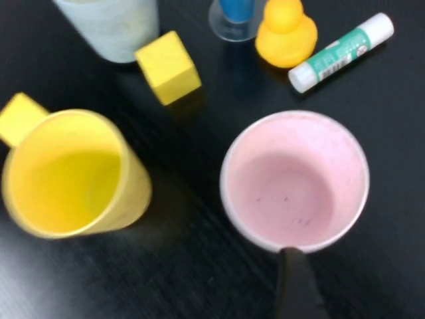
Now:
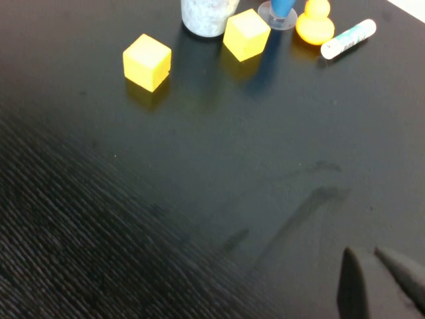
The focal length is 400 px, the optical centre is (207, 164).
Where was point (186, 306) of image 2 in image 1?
out of view
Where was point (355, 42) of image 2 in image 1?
[349, 61]
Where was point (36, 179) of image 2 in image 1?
out of view
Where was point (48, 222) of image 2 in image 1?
out of view
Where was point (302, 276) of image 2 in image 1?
out of view
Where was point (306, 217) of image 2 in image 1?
out of view
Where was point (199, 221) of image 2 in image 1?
out of view
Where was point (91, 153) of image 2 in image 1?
out of view
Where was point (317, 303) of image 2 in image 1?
out of view
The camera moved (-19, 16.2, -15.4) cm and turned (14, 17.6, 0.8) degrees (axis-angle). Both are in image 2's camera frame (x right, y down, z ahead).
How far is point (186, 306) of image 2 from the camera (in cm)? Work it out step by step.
Same point in image 1: out of view, so can't triangulate
Estimated depth ≈ 34.5 cm
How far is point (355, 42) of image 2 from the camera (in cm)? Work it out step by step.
Same point in image 1: (349, 61)
Lens distortion: small
With the camera's turn undone = (349, 61) rotated by (-14, -17.6, -0.8) degrees = (217, 164)
Disparity in x = 217 − 355 = -138 px
Pixels from centre = 217 − 207 = 10 px
Depth = (focal length × move right − pixels from centre × move ahead) ÷ disparity = (400 × (-19) − 10 × (-15.4)) ÷ (-138) = (-7600 − (-154)) ÷ (-138) = -7446 ÷ (-138) = 54.0 cm
